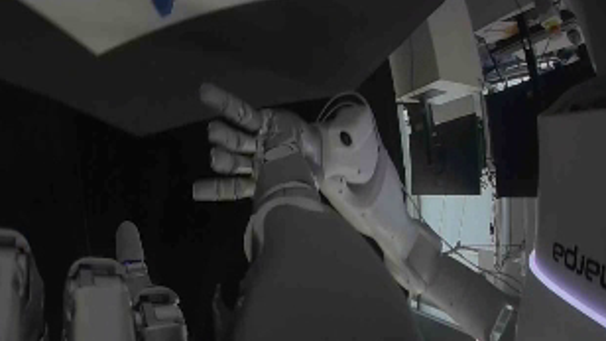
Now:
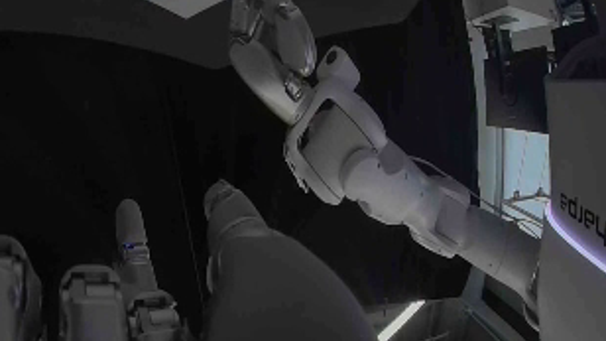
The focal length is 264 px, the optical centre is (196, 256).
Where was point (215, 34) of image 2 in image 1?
[137, 86]
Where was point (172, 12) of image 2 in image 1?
[76, 41]
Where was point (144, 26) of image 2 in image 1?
[38, 58]
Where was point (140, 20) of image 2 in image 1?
[30, 47]
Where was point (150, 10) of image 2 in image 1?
[43, 31]
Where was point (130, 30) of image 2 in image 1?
[19, 62]
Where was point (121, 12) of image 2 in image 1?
out of view
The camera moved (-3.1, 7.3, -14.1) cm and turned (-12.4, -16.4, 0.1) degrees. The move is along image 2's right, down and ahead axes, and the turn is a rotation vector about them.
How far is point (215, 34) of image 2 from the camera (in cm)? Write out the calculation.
Same point in image 1: (137, 86)
Lens distortion: too large to triangulate
Depth ≈ 51.0 cm
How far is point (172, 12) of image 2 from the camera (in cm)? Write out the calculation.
Same point in image 1: (76, 41)
Lens distortion: too large to triangulate
Depth ≈ 37.4 cm
